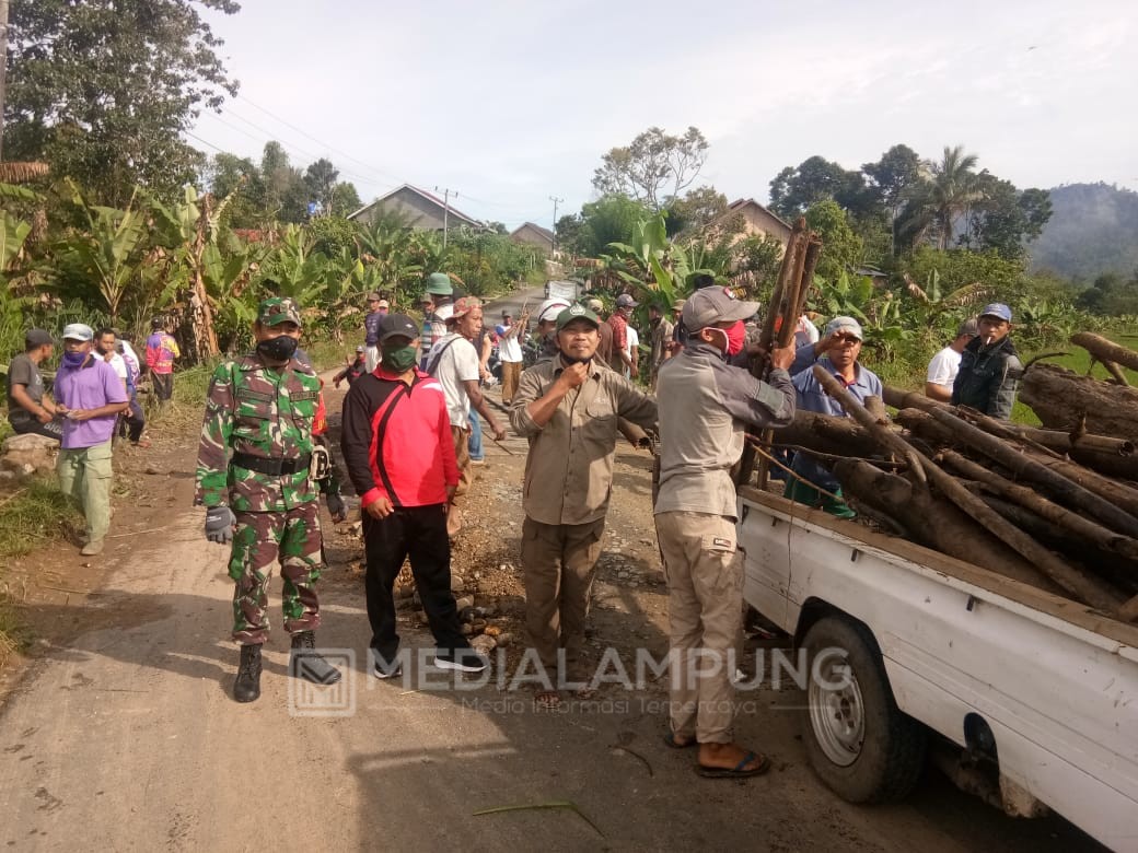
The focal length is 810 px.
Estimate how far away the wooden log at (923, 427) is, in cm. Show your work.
Edge pixels: (903, 409), (954, 447)
True span ≈ 29.4 cm
Apparent span = √((954 - 903)² + (447 - 409)²) = 64 px
Distance = focal length × true span / apparent span = 810 × 29.4 / 64 = 372.1 cm
